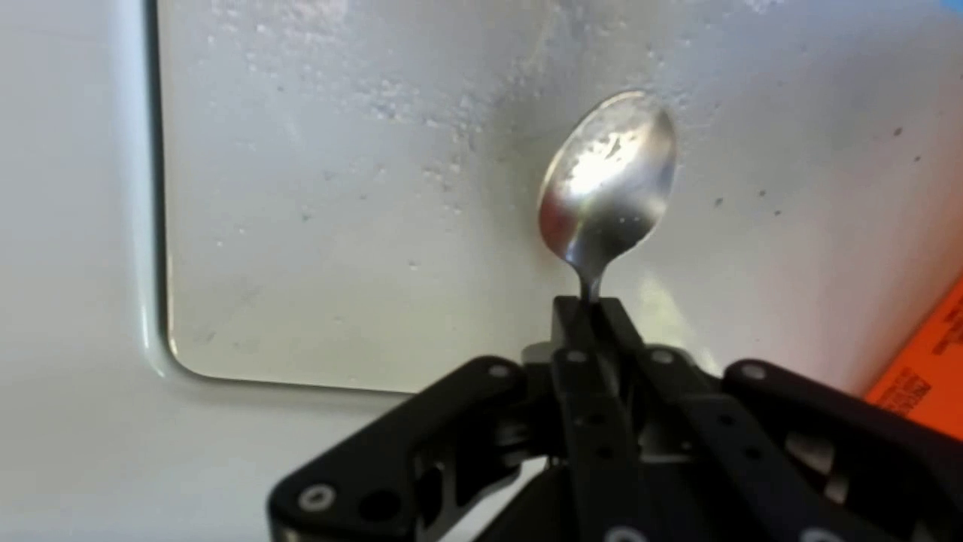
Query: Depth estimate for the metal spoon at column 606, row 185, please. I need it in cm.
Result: 14.8
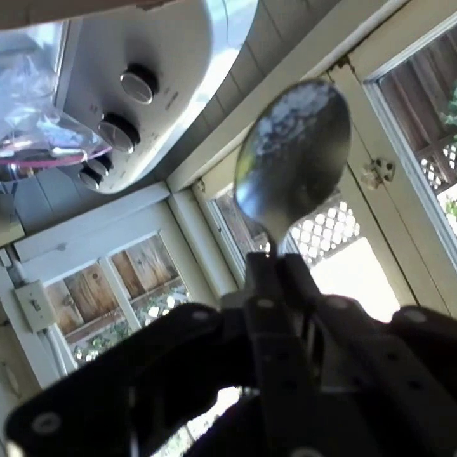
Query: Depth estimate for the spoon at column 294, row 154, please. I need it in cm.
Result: 14.9
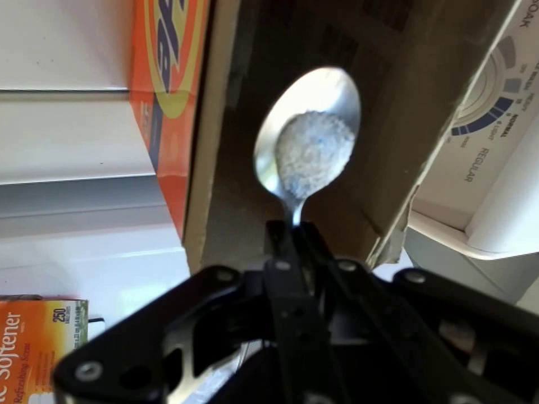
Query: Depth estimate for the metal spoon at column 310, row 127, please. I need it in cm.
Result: 14.6
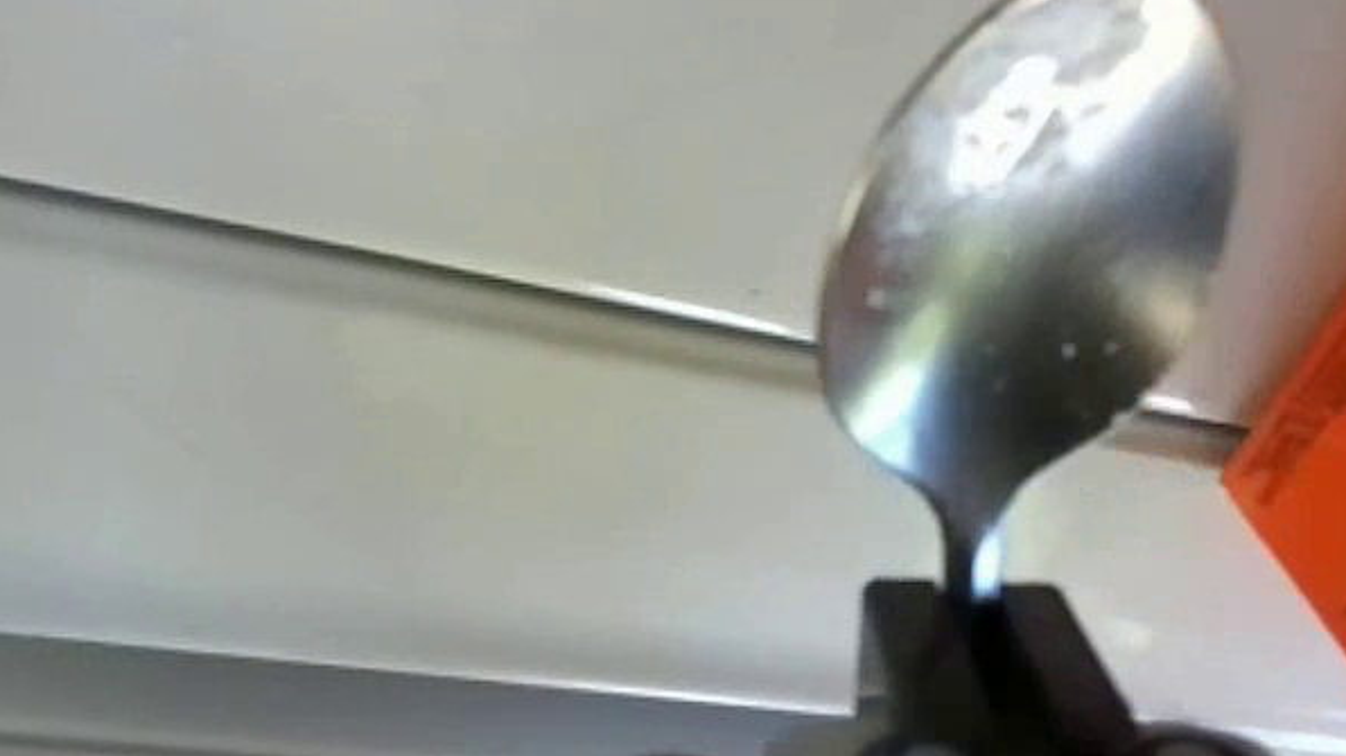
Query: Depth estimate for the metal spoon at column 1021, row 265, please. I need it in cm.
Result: 15.0
